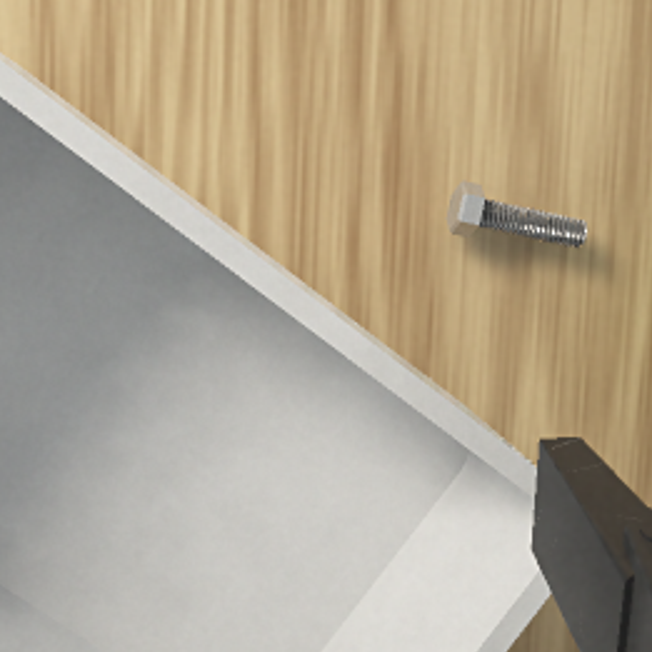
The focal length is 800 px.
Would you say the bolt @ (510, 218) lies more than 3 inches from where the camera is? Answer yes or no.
yes

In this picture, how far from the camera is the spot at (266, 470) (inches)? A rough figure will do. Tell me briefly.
Depth: 9 inches.

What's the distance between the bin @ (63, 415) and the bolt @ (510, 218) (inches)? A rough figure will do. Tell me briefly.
It's about 5 inches.

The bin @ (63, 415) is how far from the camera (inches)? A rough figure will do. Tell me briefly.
It's about 8 inches away.

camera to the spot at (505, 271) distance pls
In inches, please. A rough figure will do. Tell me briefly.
That's 9 inches.

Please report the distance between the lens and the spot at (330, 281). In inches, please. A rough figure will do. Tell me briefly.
Somewhere near 8 inches.

